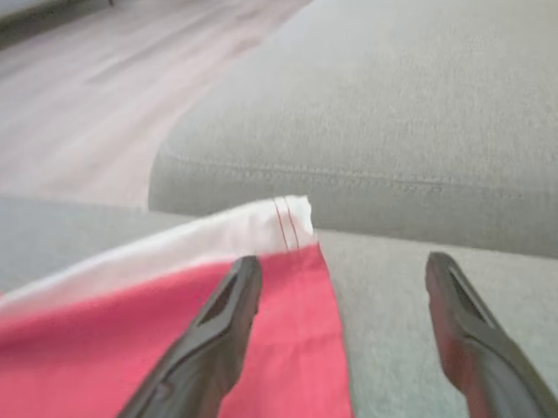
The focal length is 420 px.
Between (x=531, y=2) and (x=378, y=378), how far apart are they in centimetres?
68.0

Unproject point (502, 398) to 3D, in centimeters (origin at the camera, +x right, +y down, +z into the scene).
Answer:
(3.7, 3.1, 6.3)

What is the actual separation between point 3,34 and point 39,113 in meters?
1.359

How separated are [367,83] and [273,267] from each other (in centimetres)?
28.6

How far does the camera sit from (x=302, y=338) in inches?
6.73

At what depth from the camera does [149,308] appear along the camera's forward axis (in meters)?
0.182

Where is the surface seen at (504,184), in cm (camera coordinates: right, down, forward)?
(17.6, -2.0, 30.5)

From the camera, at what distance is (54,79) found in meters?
1.733

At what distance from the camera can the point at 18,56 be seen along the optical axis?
6.736ft

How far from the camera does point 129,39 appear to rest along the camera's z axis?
2.108 meters

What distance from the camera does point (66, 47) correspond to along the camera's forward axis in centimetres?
210.1

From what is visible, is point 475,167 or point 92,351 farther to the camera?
point 475,167

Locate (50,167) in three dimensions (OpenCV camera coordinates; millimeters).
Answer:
(-586, -104, 1162)

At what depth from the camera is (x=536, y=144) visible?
315mm

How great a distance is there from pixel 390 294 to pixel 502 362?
117 millimetres

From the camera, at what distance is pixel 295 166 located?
1.205 feet

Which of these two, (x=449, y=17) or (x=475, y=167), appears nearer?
(x=475, y=167)

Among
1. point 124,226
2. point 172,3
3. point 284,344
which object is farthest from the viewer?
point 172,3

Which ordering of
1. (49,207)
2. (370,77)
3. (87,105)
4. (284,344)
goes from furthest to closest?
(87,105) → (370,77) → (49,207) → (284,344)

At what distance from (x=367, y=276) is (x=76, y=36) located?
2.460 metres

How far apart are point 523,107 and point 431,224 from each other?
14.3cm

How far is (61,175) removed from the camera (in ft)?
3.694
